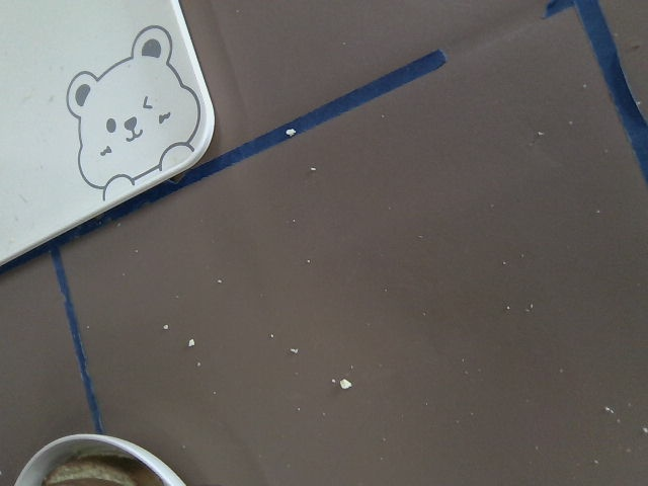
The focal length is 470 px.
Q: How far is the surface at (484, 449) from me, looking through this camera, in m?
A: Roughly 0.258 m.
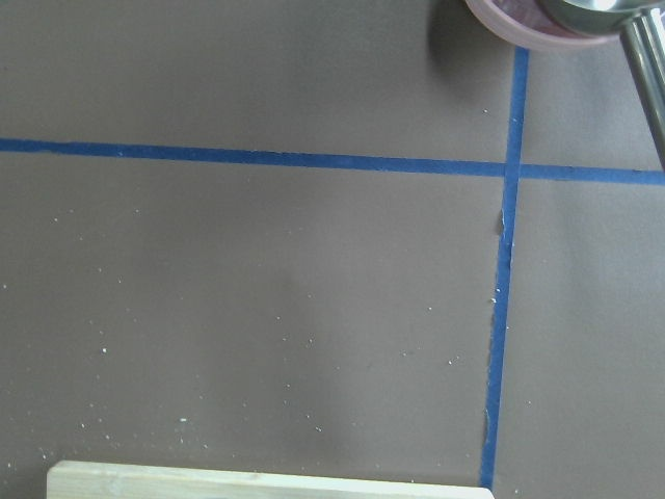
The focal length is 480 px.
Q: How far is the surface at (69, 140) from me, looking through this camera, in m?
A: Roughly 0.360 m.
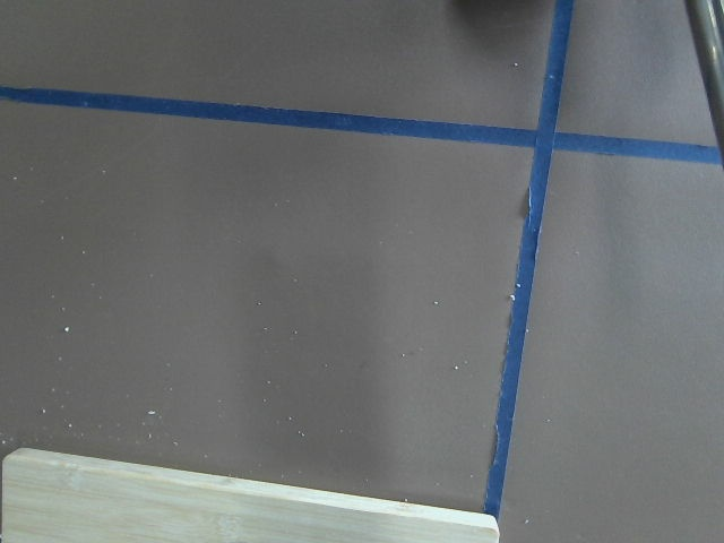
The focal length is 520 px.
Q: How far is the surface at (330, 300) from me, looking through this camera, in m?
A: Roughly 0.334 m.
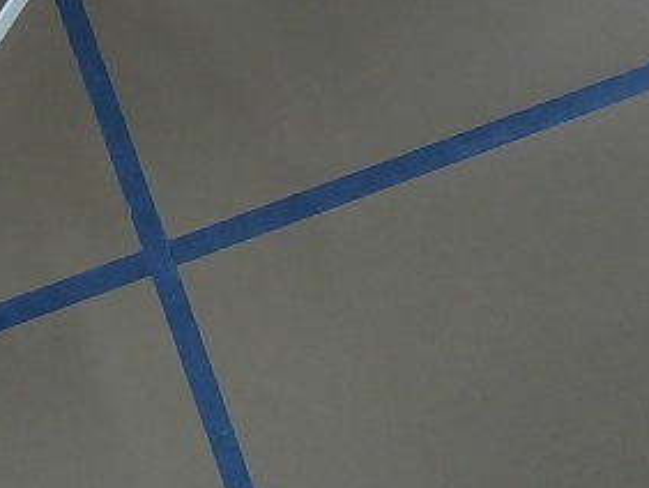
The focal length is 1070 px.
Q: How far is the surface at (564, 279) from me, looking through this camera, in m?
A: Roughly 0.401 m.
